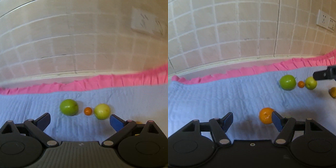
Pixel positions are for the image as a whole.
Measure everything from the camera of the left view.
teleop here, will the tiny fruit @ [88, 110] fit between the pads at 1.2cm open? Nope.
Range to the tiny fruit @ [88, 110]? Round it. 27cm.
